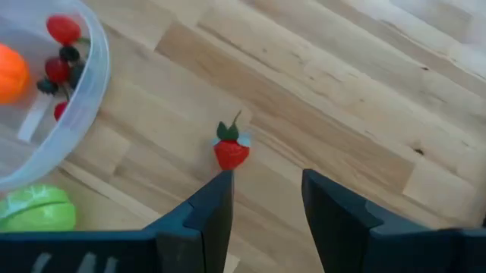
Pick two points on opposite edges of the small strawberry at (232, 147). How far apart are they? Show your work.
True size ≈ 3.8 cm
Opposite edges: (225, 124), (238, 165)
Size in pixels = √((238 − 225)² + (165 − 124)²) = 43 px
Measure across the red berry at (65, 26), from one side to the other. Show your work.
True size ≈ 2.3 cm
Opposite edges: (54, 38), (72, 19)
Size in pixels = √((72 − 54)² + (38 − 19)²) = 26 px
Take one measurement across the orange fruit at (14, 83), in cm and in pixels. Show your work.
True size ≈ 4.4 cm
Opposite edges: (14, 51), (14, 101)
Size in pixels = 101 − 51 = 50 px
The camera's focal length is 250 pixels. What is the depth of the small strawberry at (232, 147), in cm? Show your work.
Distance from the camera = focal length × true size ÷ size in pixels = 250 × 3.8 ÷ 43 = 22.1 cm
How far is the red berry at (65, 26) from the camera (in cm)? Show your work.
Distance from the camera = focal length × true size ÷ size in pixels = 250 × 2.3 ÷ 26 = 22.1 cm
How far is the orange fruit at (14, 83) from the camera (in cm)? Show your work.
Distance from the camera = focal length × true size ÷ size in pixels = 250 × 4.4 ÷ 50 = 22.0 cm
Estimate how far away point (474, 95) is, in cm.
26.3
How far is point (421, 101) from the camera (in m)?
0.26
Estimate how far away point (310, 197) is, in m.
0.09
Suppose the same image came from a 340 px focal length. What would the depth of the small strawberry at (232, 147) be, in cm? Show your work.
Distance from the camera = focal length × true size ÷ size in pixels = 340 × 3.8 ÷ 43 = 30.0 cm
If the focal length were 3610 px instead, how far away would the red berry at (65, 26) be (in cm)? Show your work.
Distance from the camera = focal length × true size ÷ size in pixels = 3610 × 2.3 ÷ 26 = 319.3 cm
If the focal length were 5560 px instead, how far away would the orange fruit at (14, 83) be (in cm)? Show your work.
Distance from the camera = focal length × true size ÷ size in pixels = 5560 × 4.4 ÷ 50 = 489.3 cm
